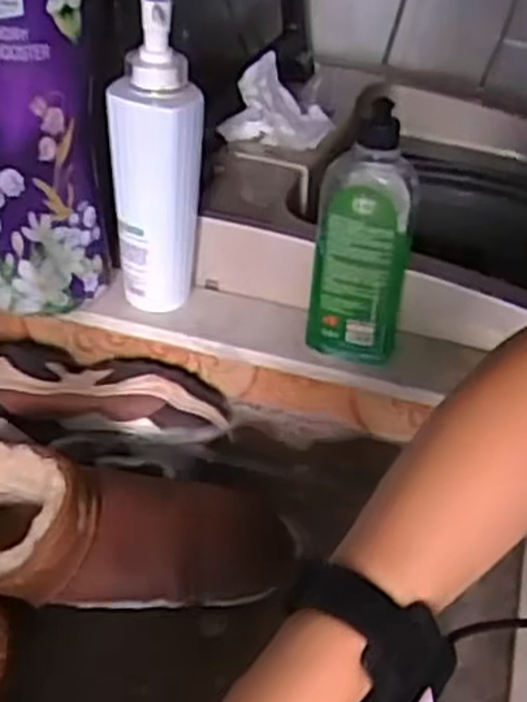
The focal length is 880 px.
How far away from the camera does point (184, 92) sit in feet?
2.23

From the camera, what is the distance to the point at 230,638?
576mm

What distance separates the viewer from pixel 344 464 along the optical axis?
2.385 ft

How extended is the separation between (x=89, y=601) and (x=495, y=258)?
82.7cm

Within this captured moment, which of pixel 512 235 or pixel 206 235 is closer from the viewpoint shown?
pixel 206 235

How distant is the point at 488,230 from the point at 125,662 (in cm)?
83.7

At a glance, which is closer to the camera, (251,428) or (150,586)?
(150,586)

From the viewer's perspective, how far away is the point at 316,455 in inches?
28.88

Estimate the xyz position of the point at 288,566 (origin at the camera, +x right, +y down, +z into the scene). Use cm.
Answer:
(1.7, 14.7, 60.4)

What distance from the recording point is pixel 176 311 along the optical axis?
0.78 meters

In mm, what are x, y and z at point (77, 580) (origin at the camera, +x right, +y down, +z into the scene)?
(-119, 148, 584)

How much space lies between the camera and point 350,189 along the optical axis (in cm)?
65.6

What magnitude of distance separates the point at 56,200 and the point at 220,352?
179 millimetres

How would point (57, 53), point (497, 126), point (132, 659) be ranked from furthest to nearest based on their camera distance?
point (497, 126)
point (57, 53)
point (132, 659)

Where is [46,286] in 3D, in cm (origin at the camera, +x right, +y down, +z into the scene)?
(-17.4, -5.2, 73.0)

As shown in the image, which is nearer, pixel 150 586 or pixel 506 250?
pixel 150 586

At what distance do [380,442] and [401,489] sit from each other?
0.39 meters

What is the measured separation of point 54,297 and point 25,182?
0.10m

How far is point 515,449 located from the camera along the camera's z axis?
35.9 centimetres

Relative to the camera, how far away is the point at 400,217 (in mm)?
653

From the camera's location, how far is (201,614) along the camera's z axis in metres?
0.59

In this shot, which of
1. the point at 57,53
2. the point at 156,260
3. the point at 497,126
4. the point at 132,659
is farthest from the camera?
the point at 497,126

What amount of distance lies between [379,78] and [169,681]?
90.1 cm
